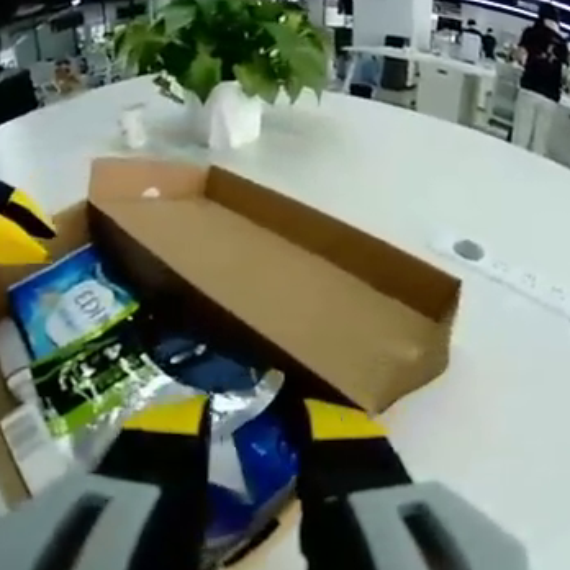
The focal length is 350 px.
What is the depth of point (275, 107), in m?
0.864
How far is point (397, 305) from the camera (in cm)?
25.8
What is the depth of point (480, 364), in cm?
22.9
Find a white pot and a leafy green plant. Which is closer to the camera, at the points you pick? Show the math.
White pot: at (226, 122), depth ≈ 58.6 cm
Leafy green plant: at (212, 38), depth ≈ 46.6 cm
Depths: 46.6 < 58.6
Closer to the camera: leafy green plant
